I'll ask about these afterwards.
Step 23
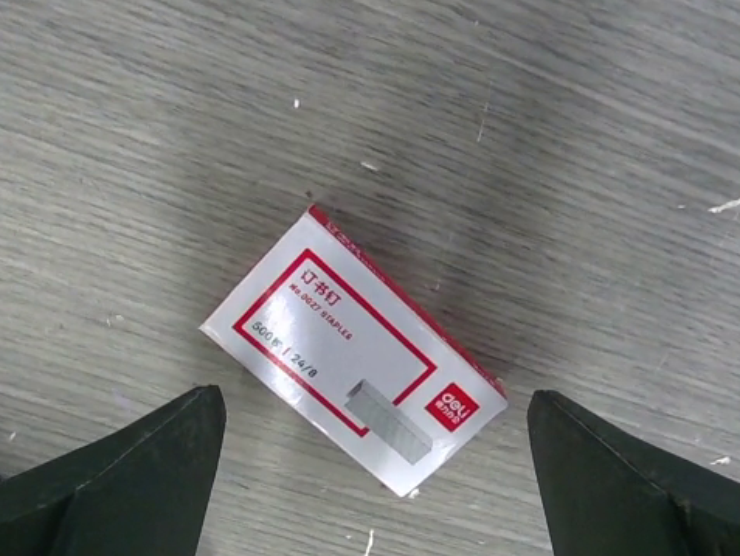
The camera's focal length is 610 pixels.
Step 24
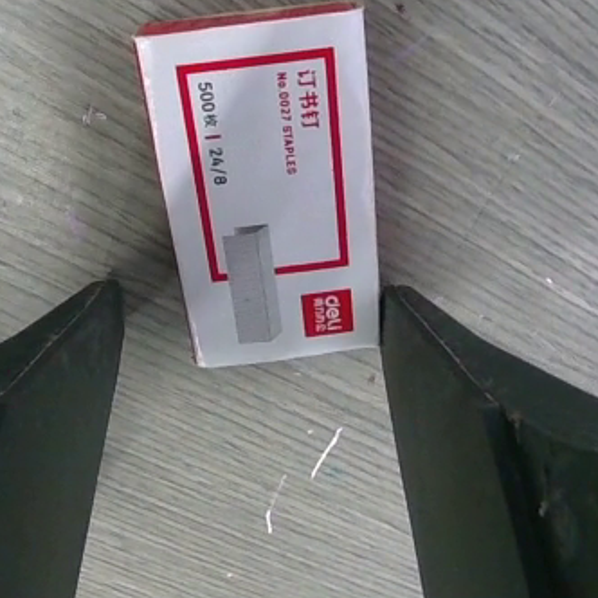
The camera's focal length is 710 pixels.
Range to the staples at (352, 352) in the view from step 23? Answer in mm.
148
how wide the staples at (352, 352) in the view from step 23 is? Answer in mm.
40
